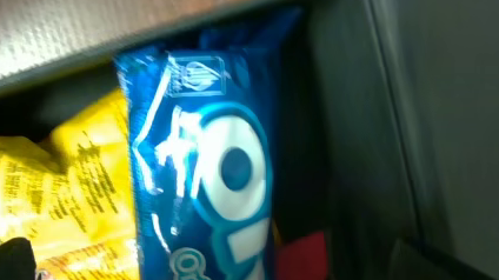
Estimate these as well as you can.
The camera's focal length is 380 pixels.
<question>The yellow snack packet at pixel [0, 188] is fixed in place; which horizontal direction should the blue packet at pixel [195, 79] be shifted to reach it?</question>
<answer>left</answer>
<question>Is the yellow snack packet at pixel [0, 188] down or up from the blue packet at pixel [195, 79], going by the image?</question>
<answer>down</answer>
